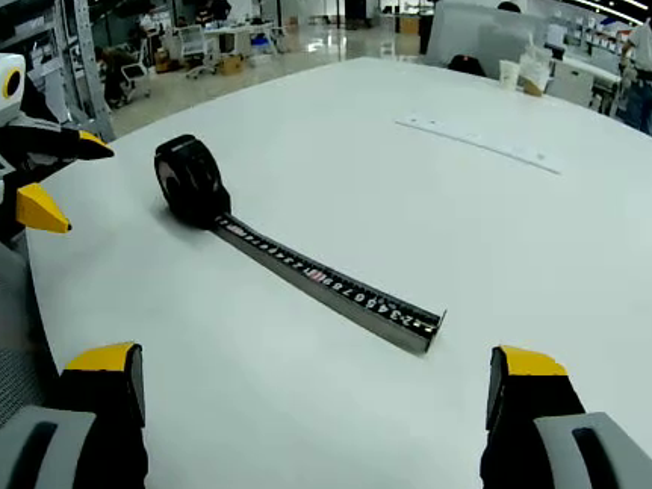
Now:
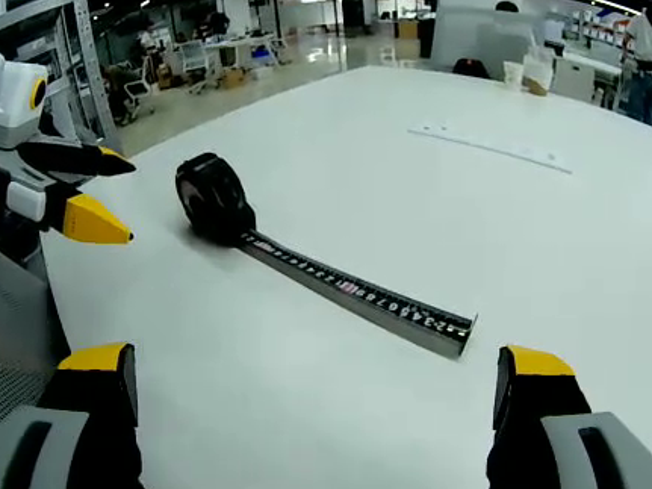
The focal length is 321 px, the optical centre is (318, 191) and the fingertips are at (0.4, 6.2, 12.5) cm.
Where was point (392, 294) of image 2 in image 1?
[359, 284]
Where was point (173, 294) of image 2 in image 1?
[145, 275]
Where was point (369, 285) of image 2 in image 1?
[337, 274]
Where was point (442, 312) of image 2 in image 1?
[409, 306]
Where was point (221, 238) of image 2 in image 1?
[196, 220]
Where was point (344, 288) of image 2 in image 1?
[311, 276]
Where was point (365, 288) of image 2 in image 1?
[332, 277]
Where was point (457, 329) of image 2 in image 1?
[424, 325]
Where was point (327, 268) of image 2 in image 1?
[296, 255]
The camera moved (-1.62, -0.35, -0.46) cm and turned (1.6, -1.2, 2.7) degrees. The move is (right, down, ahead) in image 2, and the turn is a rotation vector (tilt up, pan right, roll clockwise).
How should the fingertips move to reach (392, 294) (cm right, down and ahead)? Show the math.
Same point in image 1: (359, 284)
Lens distortion: too large to triangulate
Depth ≈ 23.3 cm
Right of the camera ≈ 5.7 cm
Down from the camera ≈ 7.9 cm
Offset = (right, down, depth) - fingertips = (5.7, 7.9, 23.3) - (0.4, 6.2, 12.5) = (5.3, 1.7, 10.8) cm
Would the fingertips close on that exact spot? no
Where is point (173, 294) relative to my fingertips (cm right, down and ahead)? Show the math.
Same point in image 1: (145, 275)
Lens distortion: too large to triangulate
Depth ≈ 26.2 cm
Right of the camera ≈ -13.3 cm
Down from the camera ≈ 9.4 cm
Offset = (right, down, depth) - fingertips = (-13.3, 9.4, 26.2) - (0.4, 6.2, 12.5) = (-13.7, 3.2, 13.7) cm
Would the fingertips close on that exact spot? no
